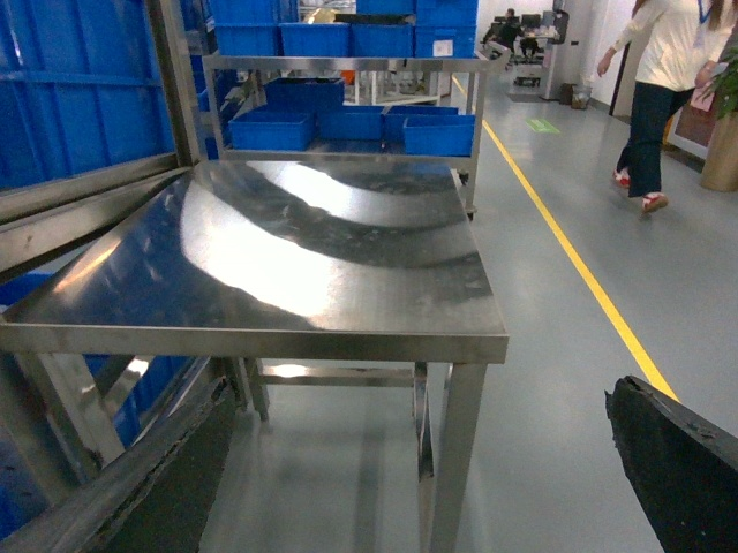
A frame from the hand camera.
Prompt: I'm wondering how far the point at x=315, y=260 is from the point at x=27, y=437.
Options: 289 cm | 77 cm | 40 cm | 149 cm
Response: 40 cm

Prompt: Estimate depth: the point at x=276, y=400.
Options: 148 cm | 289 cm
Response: 148 cm

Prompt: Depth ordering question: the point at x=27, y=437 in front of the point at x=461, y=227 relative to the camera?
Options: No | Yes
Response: Yes

